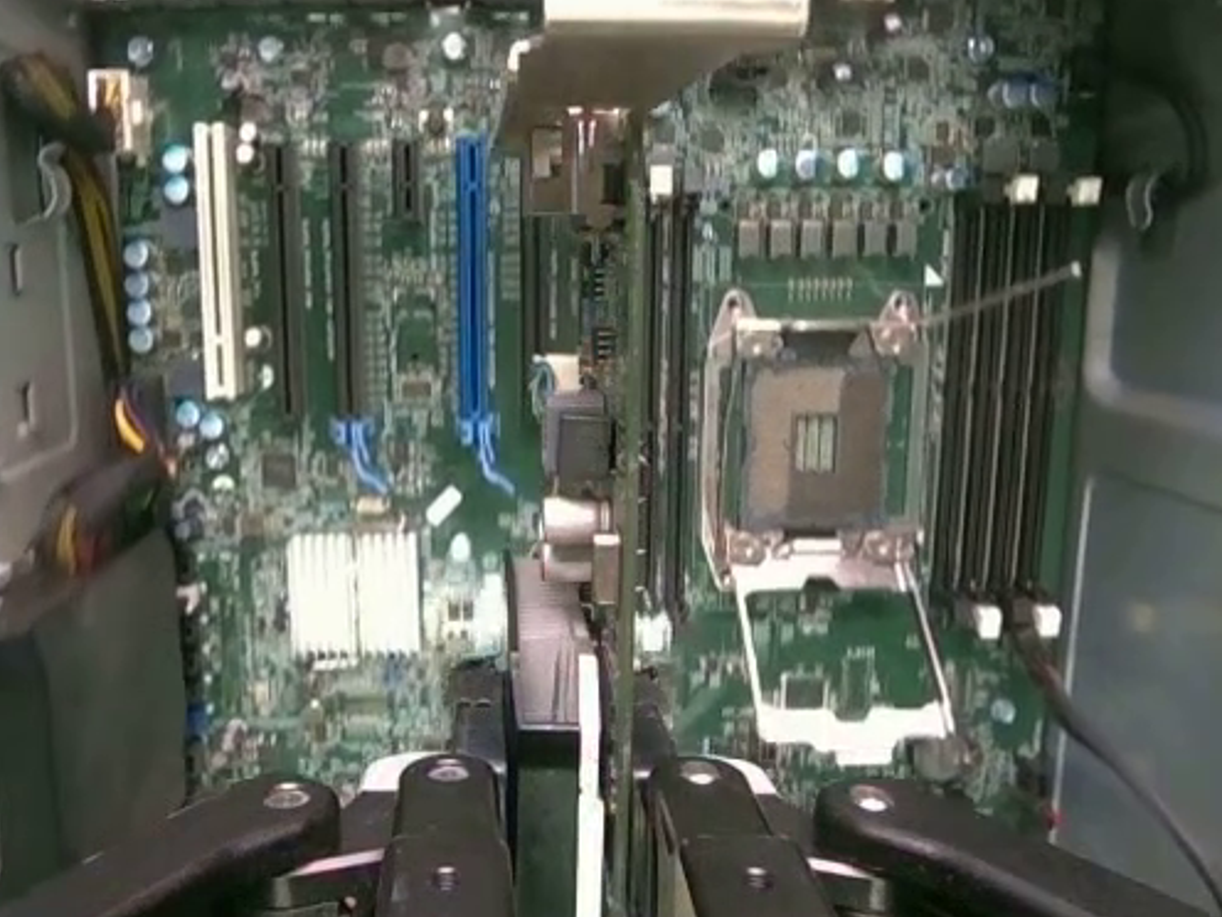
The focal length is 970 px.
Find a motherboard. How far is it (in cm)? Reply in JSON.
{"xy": [383, 341], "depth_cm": 32.5}
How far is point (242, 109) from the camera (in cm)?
31.3
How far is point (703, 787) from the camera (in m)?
0.109
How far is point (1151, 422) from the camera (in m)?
0.300
